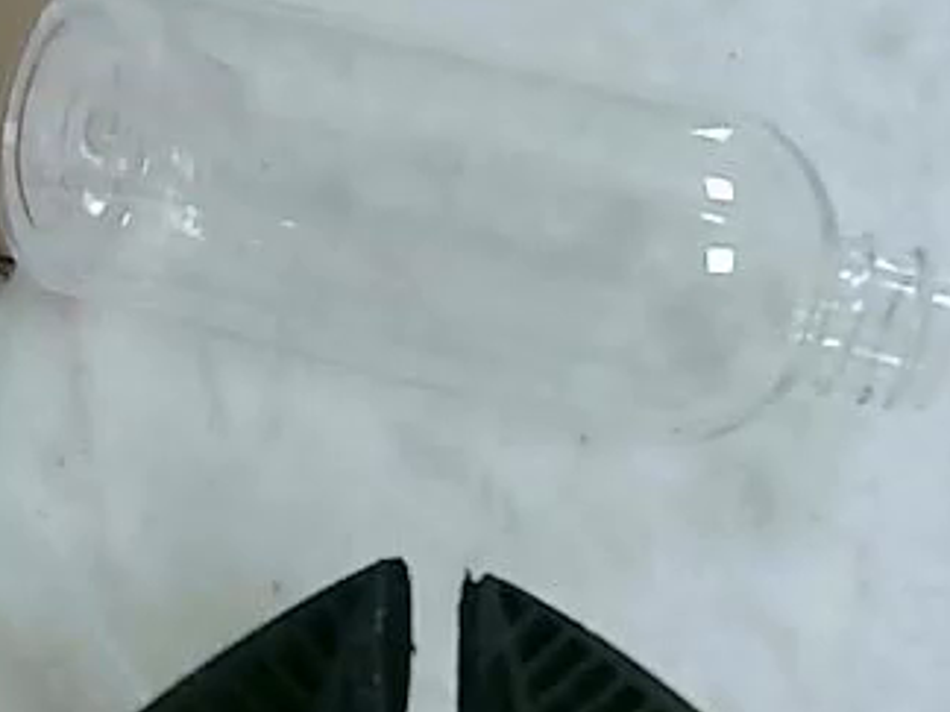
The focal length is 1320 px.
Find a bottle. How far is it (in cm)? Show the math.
Location: (224, 162)
Opposite edges: (7, 113), (948, 341)
Size in the image = sqrt((948 - 7)^2 + (341 - 113)^2) = 968 px
Real size ≈ 13.5 cm
Distance = focal length * real size / size in the image = 1320 * 13.5 / 968 = 18.4 cm
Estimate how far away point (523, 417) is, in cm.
17.8
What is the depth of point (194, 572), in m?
0.171
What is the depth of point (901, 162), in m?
0.190
